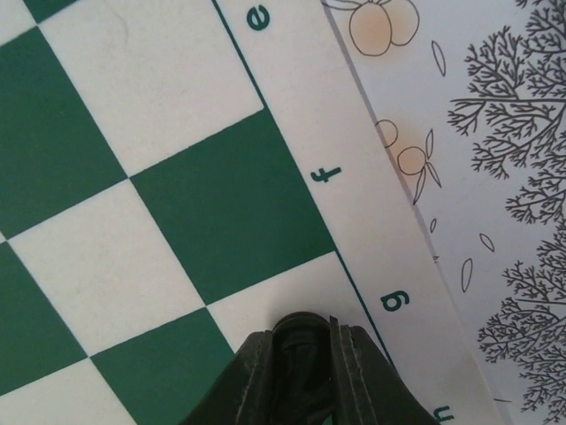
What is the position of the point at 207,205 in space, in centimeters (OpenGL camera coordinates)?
(-1.8, 0.2, -9.2)

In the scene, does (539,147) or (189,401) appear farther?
(189,401)

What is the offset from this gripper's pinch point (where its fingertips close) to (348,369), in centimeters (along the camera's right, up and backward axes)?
(0.6, 0.6, 2.6)

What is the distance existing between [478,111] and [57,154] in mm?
98

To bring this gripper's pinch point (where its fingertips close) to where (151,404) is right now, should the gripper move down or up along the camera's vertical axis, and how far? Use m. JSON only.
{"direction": "down", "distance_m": 0.019}

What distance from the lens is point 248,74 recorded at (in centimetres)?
8.4

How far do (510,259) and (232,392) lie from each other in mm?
73

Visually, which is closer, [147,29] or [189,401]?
[147,29]

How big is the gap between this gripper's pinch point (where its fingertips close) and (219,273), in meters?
0.030

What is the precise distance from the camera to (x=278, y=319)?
99 mm

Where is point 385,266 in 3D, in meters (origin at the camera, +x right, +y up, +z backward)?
(0.025, -0.013, -0.093)

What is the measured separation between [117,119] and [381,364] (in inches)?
3.06

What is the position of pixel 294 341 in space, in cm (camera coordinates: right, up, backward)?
(0.3, -2.8, -8.4)

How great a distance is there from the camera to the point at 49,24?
85 millimetres

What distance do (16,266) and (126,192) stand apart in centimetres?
3.7

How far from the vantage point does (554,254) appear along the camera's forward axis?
3.55 inches

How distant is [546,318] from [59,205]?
0.126 meters

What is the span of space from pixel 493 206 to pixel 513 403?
0.058 metres

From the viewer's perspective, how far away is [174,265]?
0.097 meters

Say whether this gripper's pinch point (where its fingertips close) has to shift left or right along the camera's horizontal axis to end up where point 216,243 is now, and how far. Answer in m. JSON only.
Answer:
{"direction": "left", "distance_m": 0.023}

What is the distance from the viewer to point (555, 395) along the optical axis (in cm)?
10.0

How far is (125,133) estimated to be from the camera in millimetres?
89

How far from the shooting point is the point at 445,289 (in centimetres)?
9.3

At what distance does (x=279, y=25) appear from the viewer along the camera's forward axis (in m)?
0.082
